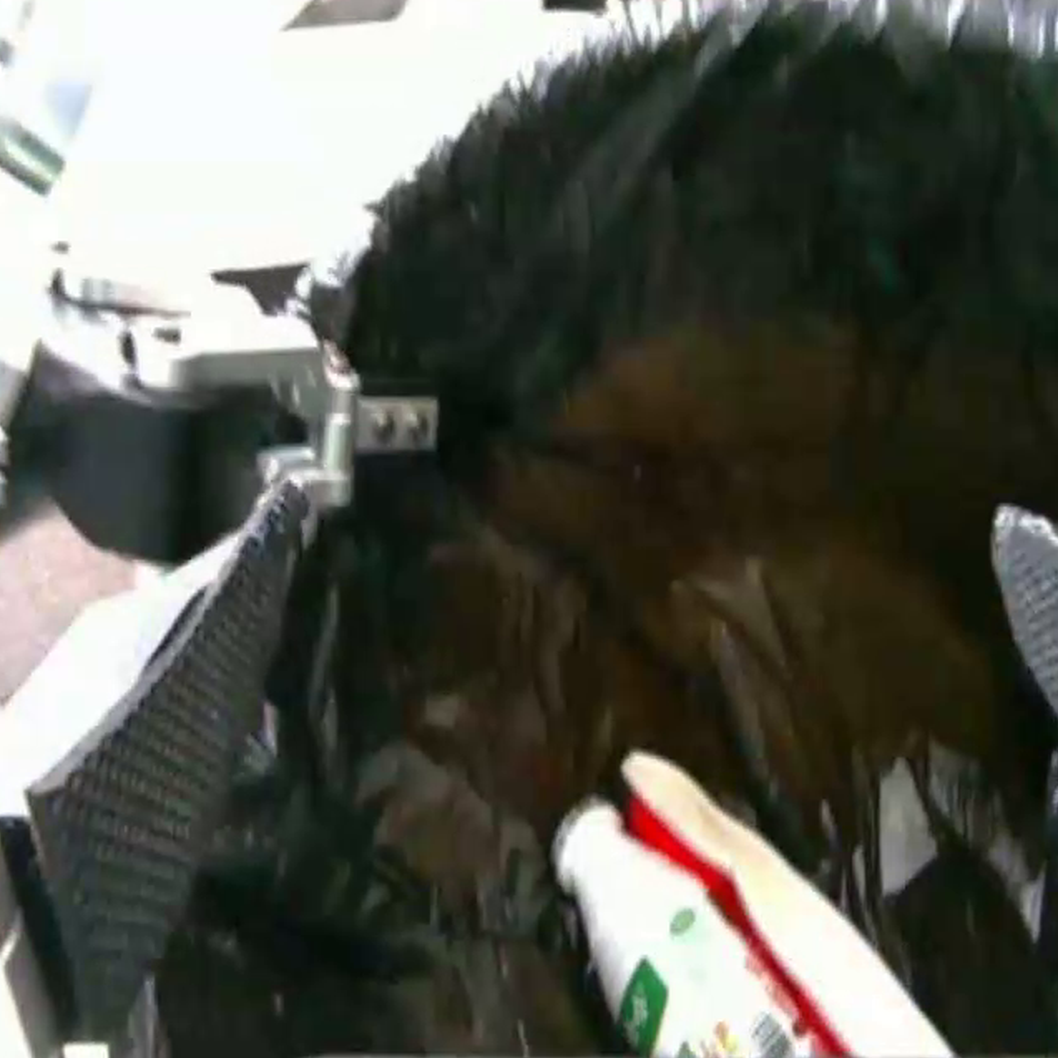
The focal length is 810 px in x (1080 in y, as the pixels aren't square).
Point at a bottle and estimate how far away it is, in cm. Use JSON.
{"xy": [686, 989], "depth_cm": 26.3}
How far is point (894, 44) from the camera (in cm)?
15.8
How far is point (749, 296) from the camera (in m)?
0.221
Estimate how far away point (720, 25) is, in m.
0.171
